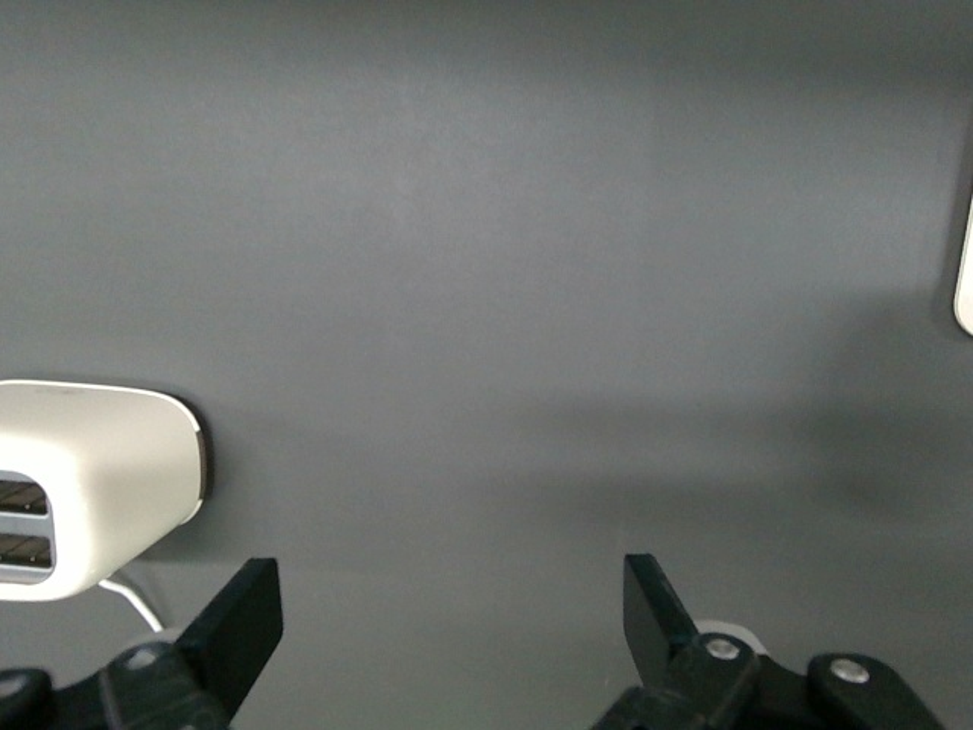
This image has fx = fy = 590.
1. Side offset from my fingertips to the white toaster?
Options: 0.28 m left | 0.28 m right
0.28 m left
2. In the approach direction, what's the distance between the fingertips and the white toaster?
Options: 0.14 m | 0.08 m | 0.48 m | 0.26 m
0.26 m
